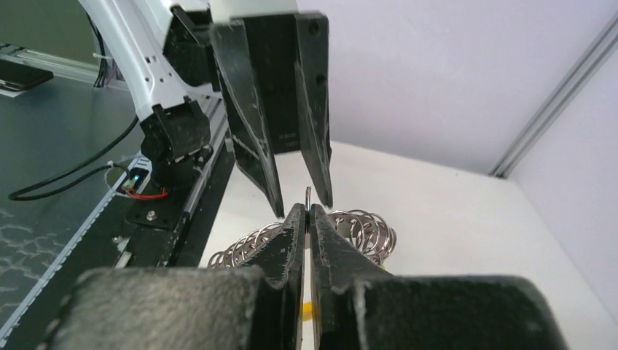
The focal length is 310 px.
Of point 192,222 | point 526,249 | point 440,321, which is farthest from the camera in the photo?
point 526,249

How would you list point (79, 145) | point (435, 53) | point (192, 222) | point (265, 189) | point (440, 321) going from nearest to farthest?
1. point (440, 321)
2. point (265, 189)
3. point (192, 222)
4. point (79, 145)
5. point (435, 53)

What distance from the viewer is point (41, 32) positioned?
0.700m

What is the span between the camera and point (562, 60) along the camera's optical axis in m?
0.679

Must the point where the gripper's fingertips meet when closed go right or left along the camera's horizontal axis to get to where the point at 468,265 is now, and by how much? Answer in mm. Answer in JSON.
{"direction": "right", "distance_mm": 281}

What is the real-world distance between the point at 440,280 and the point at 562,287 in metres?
0.723

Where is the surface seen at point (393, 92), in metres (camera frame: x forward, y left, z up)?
(0.742, -0.194, 0.197)

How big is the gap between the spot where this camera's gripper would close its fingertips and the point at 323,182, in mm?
44

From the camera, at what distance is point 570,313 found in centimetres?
52.7

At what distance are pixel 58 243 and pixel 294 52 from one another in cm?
40.7

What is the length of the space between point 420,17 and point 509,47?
0.693 feet

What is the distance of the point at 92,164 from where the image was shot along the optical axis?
513 mm

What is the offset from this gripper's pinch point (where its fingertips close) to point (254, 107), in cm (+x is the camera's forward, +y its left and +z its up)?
(4.6, 3.4, 5.9)

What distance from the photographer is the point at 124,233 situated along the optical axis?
0.435 metres

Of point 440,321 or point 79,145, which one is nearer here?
point 440,321

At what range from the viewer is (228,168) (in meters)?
0.599

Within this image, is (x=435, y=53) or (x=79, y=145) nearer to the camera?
(x=79, y=145)

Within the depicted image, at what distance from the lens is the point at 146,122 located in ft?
1.401

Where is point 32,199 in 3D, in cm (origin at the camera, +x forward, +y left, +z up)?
(43.8, 39.4, -3.4)

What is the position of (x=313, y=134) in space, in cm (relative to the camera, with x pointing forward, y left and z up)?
(19.9, -0.1, 2.6)

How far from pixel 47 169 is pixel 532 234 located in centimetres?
91.4

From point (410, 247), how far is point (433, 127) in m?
0.374

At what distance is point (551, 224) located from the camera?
0.691m

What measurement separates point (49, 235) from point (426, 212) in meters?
0.622

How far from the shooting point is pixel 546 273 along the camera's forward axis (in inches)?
23.07

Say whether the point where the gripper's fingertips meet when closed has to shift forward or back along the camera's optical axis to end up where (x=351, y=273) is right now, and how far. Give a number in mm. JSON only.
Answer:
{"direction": "back", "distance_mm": 76}

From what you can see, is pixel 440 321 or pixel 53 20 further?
pixel 53 20
